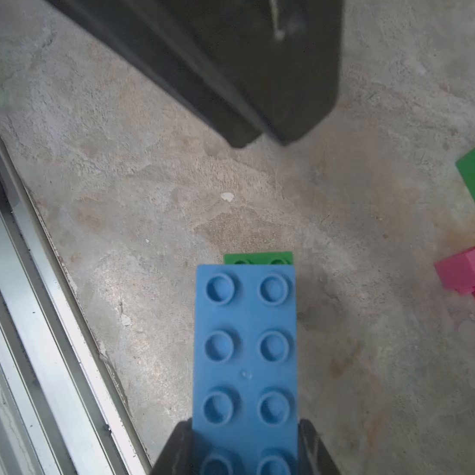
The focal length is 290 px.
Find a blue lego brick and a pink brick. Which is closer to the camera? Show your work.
Blue lego brick: pixel (246, 296), depth ≈ 9.4 cm
Pink brick: pixel (467, 271), depth ≈ 18.0 cm
Depths: 9.4 < 18.0
Answer: blue lego brick
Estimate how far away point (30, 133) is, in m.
0.233
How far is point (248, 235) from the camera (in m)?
0.215
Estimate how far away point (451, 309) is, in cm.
20.3
